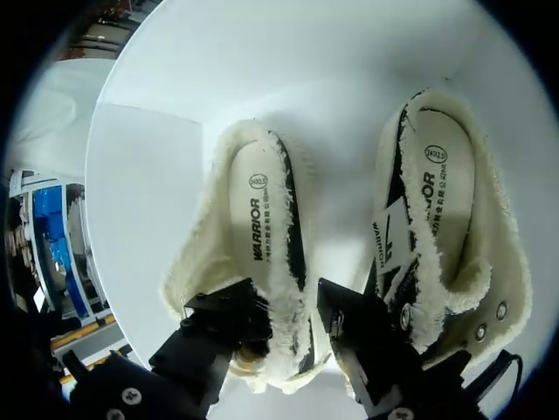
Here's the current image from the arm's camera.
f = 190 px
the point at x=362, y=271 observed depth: 14 cm
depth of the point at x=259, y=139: 13 cm
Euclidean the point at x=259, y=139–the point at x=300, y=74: 7 cm
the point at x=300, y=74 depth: 13 cm
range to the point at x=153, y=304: 12 cm
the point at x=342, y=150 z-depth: 14 cm
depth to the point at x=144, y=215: 13 cm
